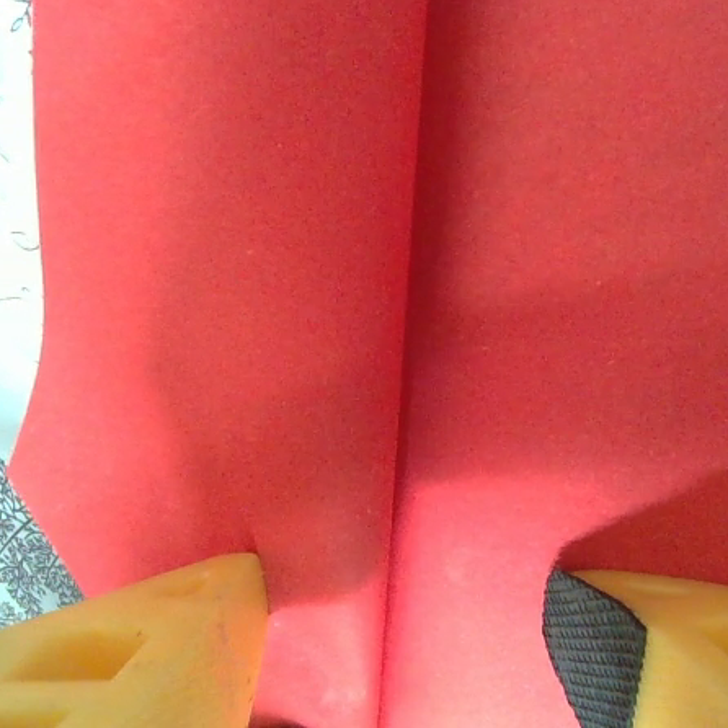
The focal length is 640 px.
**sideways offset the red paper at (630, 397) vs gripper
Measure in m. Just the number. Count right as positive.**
+0.020

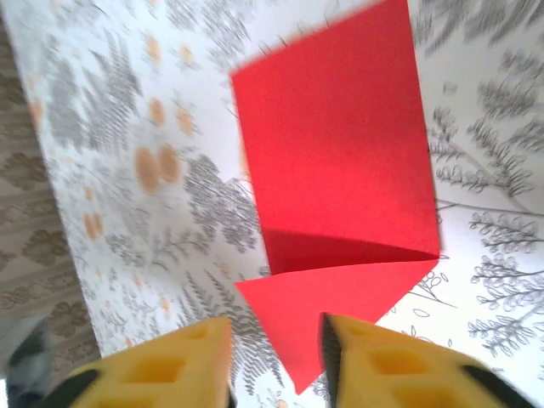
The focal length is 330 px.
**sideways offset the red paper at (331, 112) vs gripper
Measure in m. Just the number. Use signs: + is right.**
+0.024

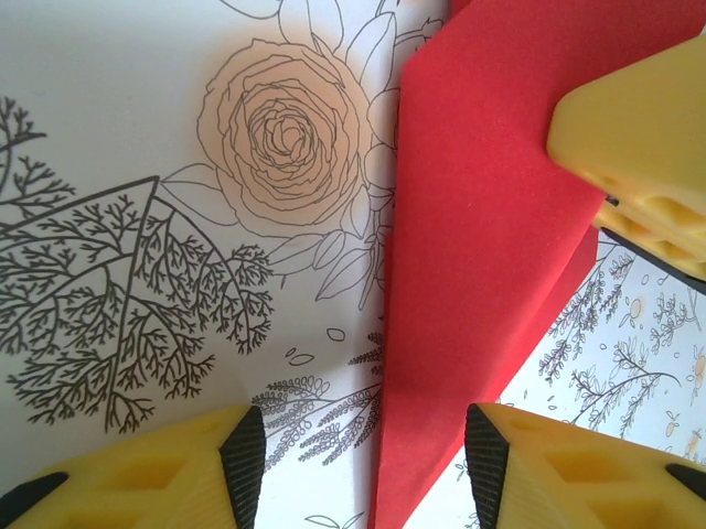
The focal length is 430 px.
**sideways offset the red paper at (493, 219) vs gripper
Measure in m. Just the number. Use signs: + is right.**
+0.031

